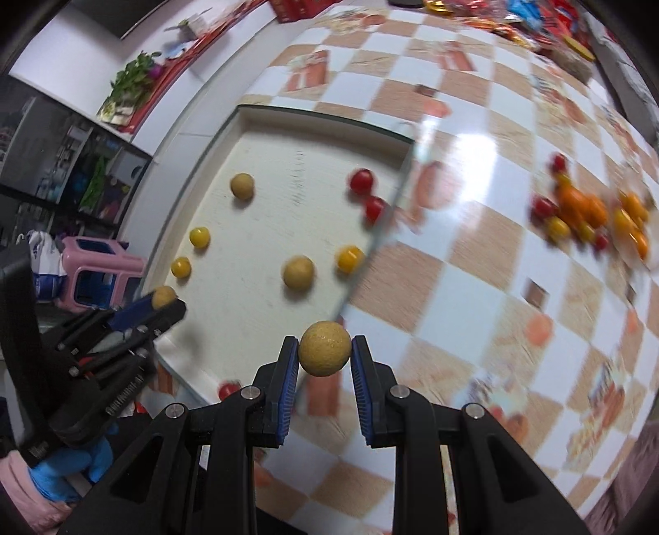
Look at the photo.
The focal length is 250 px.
Query: Point (377, 287) further away than point (259, 93)? Answer in JSON.
Result: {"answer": false}
Query: I'd like the distance from the camera to point (351, 206). In cm, please. Answer in JSON.
Result: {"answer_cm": 21.7}
Query: Can you tell if point (344, 132) is more than 10cm away from the camera? Answer in JSON.
Result: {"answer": true}
Query: Estimate how far point (409, 308) lies from point (377, 287) in the physical scene. In cm, please. Answer in JSON.
Result: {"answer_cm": 3.2}
Query: Say the depth of point (409, 308). In cm, please. Answer in JSON.
Result: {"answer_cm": 19.8}
